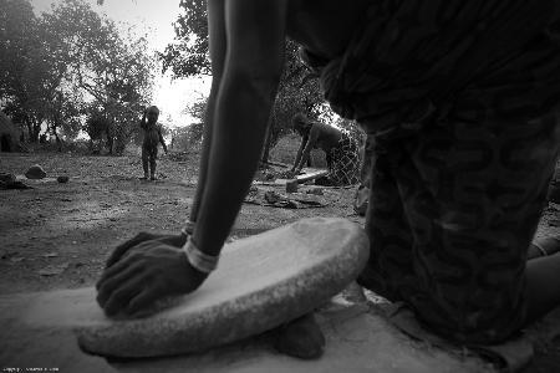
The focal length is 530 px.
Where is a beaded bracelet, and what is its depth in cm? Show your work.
Position in the image: (199, 257)
Endpoints: (184, 244), (214, 269)
Span in pixels = √((214 − 184)² + (269 − 244)²) = 39 px
Physical span ≈ 6.5 cm
Depth = focal length × physical span ÷ span in pixels = 530 × 6.5 ÷ 39 = 88.3 cm
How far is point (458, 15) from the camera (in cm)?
93.7
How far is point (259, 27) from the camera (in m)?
0.806
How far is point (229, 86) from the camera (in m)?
0.830
